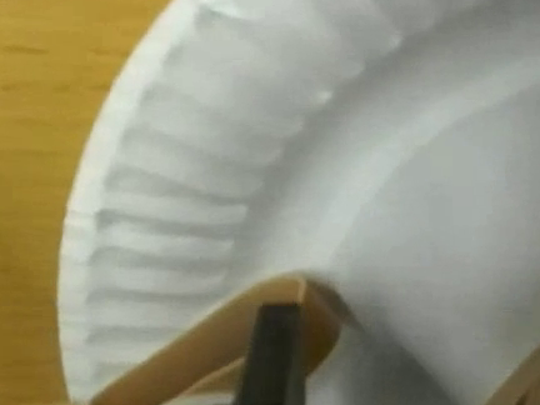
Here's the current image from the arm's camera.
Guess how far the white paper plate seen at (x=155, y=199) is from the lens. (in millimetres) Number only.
178
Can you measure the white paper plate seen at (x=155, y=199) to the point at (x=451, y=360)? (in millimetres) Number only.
66
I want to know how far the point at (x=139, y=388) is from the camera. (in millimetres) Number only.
181
